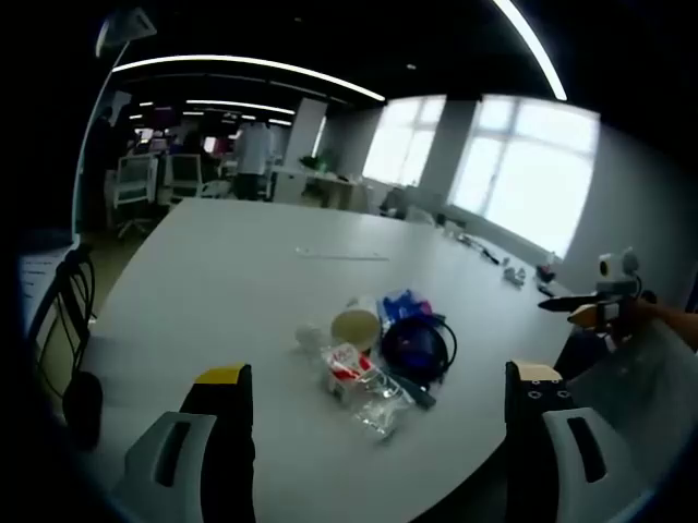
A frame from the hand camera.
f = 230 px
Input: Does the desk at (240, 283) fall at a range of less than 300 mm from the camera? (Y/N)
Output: N
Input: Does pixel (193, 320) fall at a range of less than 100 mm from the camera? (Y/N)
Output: N
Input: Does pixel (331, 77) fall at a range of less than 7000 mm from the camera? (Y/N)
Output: Y
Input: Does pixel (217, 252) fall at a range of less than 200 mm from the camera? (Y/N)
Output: N
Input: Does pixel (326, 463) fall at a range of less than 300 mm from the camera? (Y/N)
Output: Y
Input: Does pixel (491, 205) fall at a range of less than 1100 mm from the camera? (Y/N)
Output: N
